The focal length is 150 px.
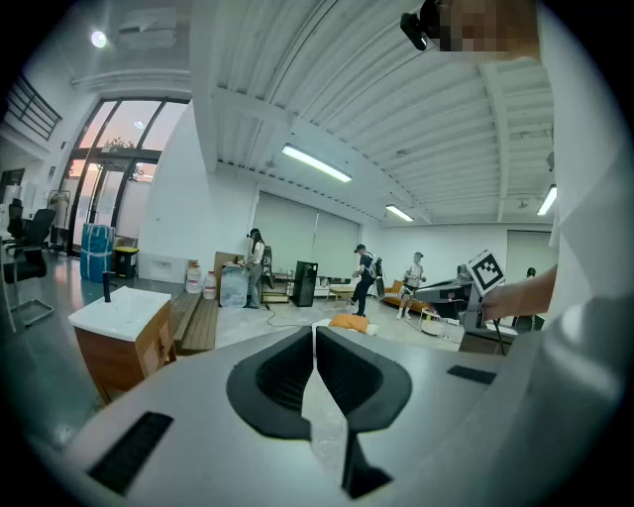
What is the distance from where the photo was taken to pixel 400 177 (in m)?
2.413

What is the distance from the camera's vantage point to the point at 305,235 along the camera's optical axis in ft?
13.146

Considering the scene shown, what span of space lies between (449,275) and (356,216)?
10.874 ft

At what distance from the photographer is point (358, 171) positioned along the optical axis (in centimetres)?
254.1

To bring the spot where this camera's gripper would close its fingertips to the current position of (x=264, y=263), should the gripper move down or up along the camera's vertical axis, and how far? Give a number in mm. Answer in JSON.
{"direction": "down", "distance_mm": 106}

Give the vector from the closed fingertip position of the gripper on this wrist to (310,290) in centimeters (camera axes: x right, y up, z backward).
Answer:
(-7.8, -75.7, -327.9)

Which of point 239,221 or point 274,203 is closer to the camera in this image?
point 239,221

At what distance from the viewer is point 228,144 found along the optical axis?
81.61 inches

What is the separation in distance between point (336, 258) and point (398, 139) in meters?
3.491

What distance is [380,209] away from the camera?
4.211m

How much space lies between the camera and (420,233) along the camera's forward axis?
4182mm

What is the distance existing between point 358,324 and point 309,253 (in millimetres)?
2479

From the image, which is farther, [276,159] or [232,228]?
[232,228]

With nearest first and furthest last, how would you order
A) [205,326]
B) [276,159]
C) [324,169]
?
[205,326] < [324,169] < [276,159]

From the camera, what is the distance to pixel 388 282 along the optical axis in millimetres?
4797

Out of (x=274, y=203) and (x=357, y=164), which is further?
(x=274, y=203)

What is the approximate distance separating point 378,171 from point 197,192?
3528 mm

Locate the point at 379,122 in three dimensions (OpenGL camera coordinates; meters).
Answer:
(0.803, 1.619, -1.378)

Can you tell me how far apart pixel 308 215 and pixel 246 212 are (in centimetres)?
165.0

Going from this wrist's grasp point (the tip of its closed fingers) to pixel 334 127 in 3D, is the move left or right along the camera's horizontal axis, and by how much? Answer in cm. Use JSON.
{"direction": "right", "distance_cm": 26.4}

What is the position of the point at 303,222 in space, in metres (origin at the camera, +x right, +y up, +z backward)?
(-0.269, 0.891, -3.965)

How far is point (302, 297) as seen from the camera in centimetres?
330.5

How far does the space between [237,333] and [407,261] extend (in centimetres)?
490.6

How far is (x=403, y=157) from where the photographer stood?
74.23 inches

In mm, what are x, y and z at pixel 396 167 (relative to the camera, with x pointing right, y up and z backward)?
(1424, 1505, -2170)

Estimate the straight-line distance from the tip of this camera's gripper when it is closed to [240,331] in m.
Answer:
2.264

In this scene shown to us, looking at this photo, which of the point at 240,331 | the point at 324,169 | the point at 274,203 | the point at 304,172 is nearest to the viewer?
the point at 240,331
